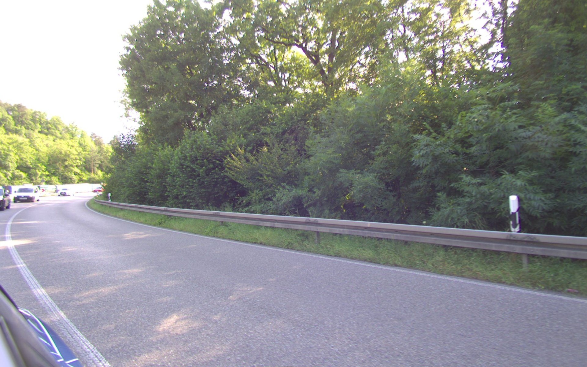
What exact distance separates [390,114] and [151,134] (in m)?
23.7

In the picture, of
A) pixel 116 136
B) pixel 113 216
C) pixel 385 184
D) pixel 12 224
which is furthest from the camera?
pixel 116 136

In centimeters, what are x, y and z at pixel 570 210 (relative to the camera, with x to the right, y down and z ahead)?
(483, 47, 524)

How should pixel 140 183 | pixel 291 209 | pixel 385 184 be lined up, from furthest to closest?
pixel 140 183 → pixel 291 209 → pixel 385 184

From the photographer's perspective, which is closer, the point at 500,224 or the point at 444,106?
the point at 500,224

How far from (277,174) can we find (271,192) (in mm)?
1079

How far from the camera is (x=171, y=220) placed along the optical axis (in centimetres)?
1278

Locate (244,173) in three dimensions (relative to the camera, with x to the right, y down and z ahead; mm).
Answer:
(-1939, -386, 13143)

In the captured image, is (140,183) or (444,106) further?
(140,183)

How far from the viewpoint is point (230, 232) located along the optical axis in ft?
31.0

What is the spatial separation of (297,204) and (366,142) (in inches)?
118

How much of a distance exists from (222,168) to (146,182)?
26.7 ft

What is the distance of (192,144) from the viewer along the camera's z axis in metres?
16.2

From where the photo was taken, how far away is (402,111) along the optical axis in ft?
27.5

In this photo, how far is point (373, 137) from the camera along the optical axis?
8.54 meters

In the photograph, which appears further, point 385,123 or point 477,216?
point 385,123

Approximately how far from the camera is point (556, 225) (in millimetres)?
5418

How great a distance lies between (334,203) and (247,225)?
2.96 meters

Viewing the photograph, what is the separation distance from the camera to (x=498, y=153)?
20.1 feet

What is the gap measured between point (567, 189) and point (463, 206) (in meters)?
1.63

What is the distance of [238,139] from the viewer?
52.1 feet

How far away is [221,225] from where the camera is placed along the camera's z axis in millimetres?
10044

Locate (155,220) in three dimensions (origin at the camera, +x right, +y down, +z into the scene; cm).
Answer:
(-615, 167, 1400)
